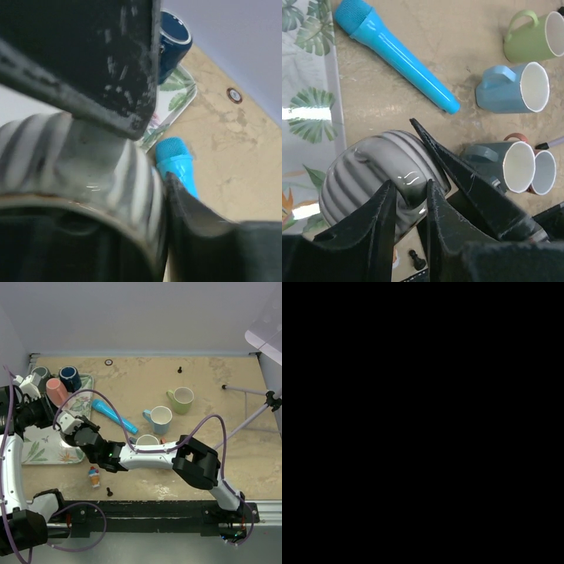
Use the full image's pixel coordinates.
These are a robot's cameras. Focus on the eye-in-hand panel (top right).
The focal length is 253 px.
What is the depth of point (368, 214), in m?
0.092
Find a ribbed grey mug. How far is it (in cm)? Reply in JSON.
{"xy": [371, 170], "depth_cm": 16.8}
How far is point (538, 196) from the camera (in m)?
0.622
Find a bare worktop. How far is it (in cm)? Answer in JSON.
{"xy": [395, 111], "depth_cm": 39.3}
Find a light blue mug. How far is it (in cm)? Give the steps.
Pixel: (515, 88)
Endpoints: (475, 90), (549, 86)
Apparent size = √((549 - 475)² + (90 - 86)²) = 74 px
True size ≈ 12.7 cm
Distance = focal length × true size / apparent size = 253 × 12.7 / 74 = 43.4 cm
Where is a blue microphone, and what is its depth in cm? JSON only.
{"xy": [395, 53], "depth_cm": 35.2}
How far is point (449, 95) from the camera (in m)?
0.416
